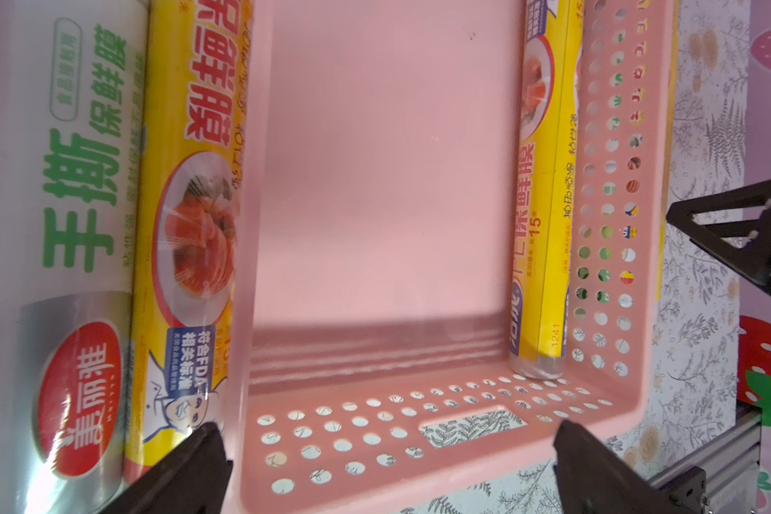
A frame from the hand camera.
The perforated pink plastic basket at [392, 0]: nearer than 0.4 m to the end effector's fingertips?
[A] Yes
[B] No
[A]

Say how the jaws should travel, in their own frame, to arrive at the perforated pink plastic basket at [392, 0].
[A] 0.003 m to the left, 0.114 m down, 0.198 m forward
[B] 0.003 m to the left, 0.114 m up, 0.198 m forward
[B]

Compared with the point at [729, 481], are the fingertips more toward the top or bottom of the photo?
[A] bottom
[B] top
[B]

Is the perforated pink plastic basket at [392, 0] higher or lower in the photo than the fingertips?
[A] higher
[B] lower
[A]

